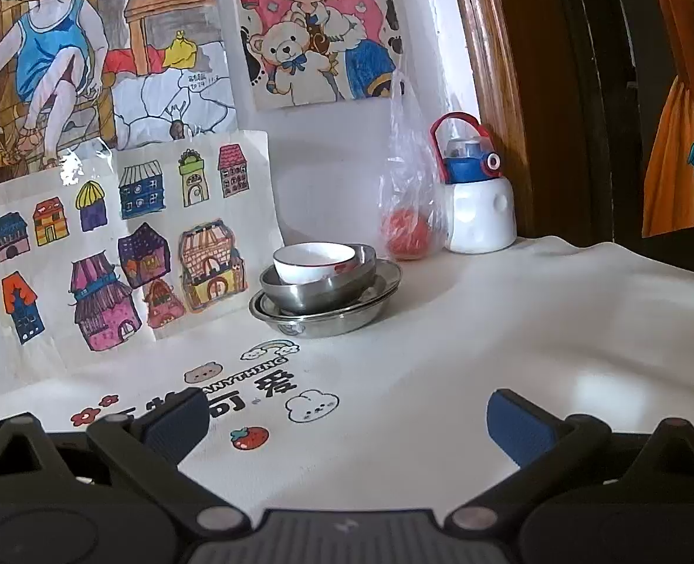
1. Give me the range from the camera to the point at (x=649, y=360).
Around 0.27 m.
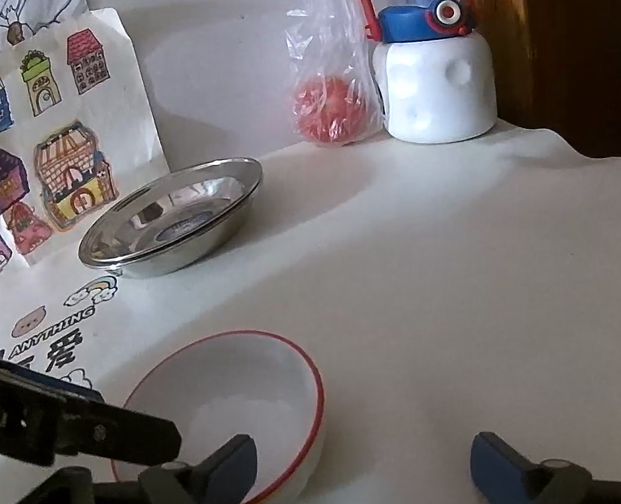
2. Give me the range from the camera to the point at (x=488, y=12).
Around 0.40 m.
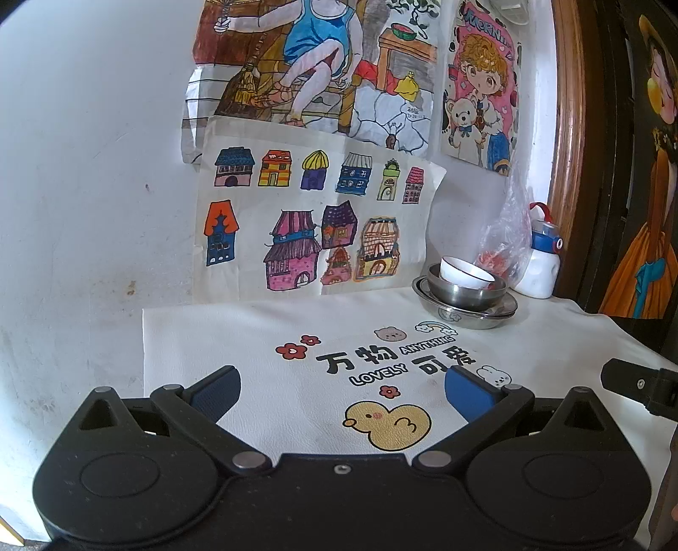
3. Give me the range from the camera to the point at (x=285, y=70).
Around 0.32 m.
